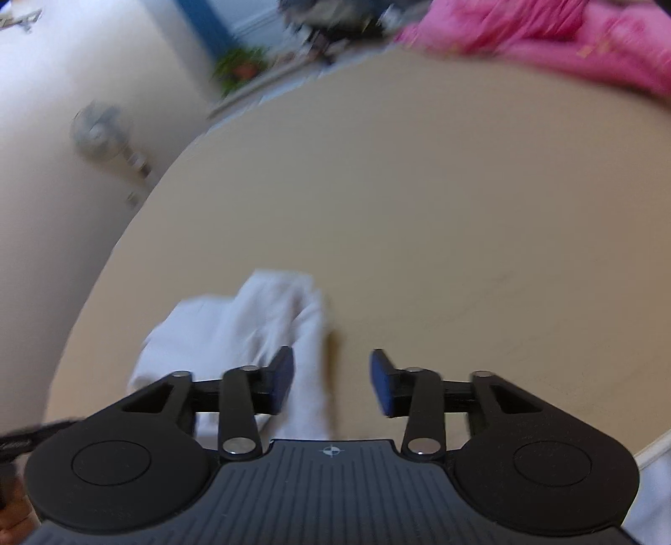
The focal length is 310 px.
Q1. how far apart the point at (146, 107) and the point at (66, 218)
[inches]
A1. About 37.1 in

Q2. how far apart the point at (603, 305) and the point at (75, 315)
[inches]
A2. About 83.1 in

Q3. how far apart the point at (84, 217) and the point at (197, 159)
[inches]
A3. About 46.5 in

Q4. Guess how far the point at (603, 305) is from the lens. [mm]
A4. About 202 mm

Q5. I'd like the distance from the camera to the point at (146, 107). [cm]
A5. About 167.6 cm

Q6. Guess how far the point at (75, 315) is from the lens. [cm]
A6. About 137.5 cm

